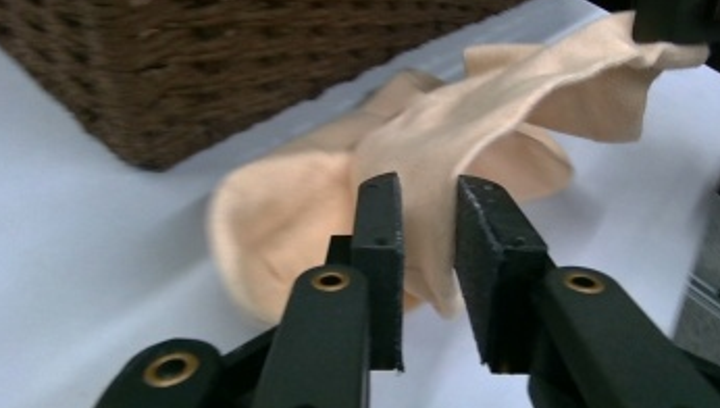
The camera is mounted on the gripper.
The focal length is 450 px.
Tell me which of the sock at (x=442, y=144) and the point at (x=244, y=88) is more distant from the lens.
point at (x=244, y=88)
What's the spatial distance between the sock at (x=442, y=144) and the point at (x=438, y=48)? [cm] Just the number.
16.9
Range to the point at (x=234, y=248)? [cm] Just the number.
11.2
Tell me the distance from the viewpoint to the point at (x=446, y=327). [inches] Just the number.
5.9
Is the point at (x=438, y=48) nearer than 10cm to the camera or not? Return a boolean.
false
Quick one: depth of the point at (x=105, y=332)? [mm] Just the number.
127
